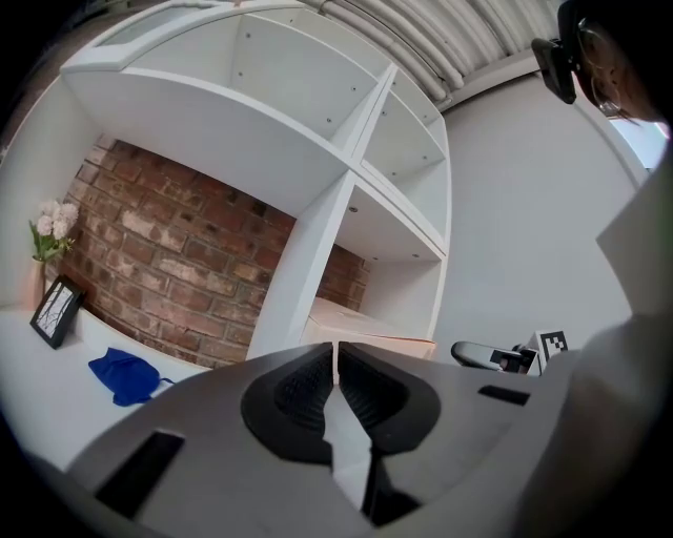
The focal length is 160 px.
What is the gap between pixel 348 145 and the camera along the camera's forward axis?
0.18m

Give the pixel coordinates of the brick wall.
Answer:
[158, 252]

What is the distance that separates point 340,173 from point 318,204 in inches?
2.40

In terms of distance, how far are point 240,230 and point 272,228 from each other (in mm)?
89

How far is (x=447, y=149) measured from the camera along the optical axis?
0.38 meters

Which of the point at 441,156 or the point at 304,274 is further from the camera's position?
the point at 441,156

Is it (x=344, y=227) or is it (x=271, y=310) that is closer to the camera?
(x=271, y=310)

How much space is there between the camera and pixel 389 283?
400mm

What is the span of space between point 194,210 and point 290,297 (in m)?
0.39

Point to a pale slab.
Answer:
(367, 318)

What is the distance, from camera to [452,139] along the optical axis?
730 mm

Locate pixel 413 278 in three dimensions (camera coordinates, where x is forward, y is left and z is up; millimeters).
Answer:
(342, -179, -28)

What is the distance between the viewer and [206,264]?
1.115 feet

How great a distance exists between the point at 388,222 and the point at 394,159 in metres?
0.36

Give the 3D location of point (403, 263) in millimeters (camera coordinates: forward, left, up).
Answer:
(382, -171, 9)

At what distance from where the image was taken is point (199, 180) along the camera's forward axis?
32.0cm

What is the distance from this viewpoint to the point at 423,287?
316 mm

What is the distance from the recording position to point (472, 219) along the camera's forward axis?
21.42 inches

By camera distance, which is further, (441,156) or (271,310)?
(441,156)
